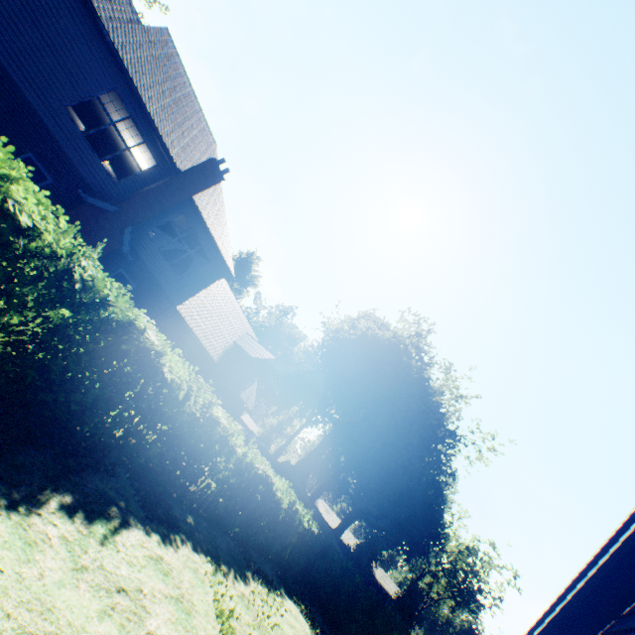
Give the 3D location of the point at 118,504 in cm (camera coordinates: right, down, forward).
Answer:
(-365, 343, 582)

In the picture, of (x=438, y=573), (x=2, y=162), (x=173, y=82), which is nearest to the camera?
(x=2, y=162)

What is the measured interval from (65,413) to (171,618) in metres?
3.84

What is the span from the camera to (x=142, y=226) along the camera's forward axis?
14.4 metres

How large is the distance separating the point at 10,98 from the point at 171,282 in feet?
27.2

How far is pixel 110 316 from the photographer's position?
238 inches

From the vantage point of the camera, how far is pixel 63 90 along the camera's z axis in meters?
11.1

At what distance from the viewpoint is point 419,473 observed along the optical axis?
49.8m

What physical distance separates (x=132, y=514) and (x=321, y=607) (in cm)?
1547

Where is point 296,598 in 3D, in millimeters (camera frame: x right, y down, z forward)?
(-845, 11137, 12570)

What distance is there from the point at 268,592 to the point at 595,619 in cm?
807

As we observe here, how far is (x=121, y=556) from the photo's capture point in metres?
5.07

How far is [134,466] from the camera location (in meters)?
7.71

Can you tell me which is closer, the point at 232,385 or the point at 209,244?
the point at 209,244

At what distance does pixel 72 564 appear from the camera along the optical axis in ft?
14.1

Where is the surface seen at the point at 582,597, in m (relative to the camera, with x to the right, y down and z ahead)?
(4.44, 4.69, 5.31)

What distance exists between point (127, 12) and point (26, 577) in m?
18.2

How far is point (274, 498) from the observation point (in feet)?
39.0

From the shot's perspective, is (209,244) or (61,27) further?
(209,244)

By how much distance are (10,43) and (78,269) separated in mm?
10541

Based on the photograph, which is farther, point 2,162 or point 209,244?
point 209,244

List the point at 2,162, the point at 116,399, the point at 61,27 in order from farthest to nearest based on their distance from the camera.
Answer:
the point at 61,27 → the point at 116,399 → the point at 2,162

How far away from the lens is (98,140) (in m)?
22.5
